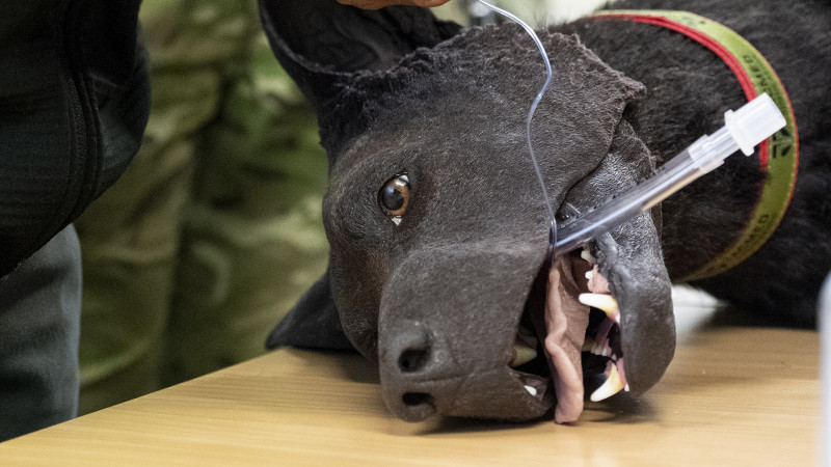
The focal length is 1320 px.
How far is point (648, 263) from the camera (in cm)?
53.3
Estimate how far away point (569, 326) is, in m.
0.543
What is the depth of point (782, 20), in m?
0.676
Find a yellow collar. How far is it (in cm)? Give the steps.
Position in the image: (770, 149)
Opposite edges: (703, 17), (772, 232)
Apparent span = sqrt((772 - 703)**2 + (232 - 17)**2) = 226 px
True span ~ 11.0 cm
Depth = focal length * true span / apparent span = 1320 * 11.0 / 226 = 64.2 cm
